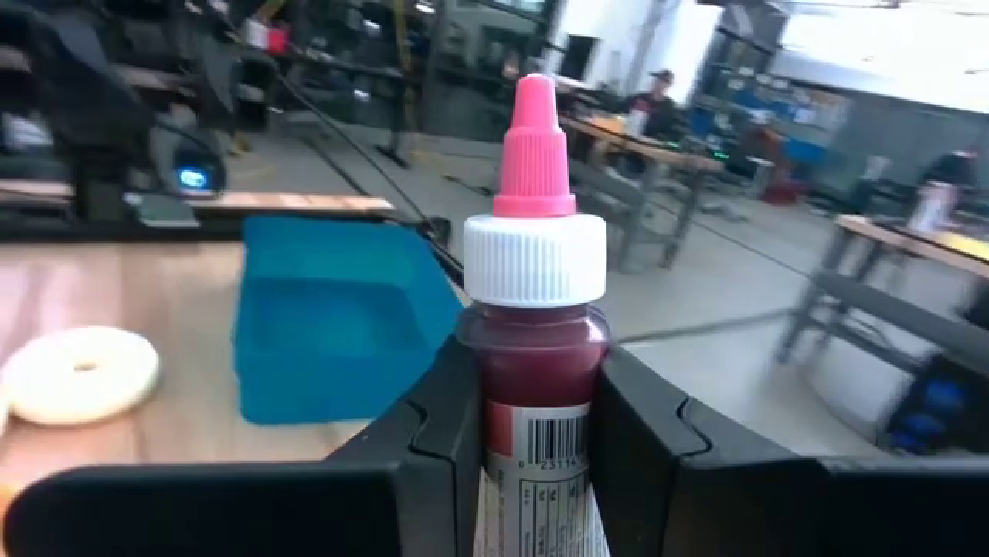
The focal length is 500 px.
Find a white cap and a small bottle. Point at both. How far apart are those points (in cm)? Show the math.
White cap: at (533, 257), depth ≈ 8.5 cm
Small bottle: at (533, 327), depth ≈ 8.8 cm
Difference across the image ≈ 1.2 cm
Depth difference = 8.8 - 8.5 = 0.3 cm
Distance = √(difference across the image² + depth difference²) = √(1.2² + 0.3²) = 1.2 cm
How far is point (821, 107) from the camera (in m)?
4.98
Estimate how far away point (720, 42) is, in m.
4.02
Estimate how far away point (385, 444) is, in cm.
6.1
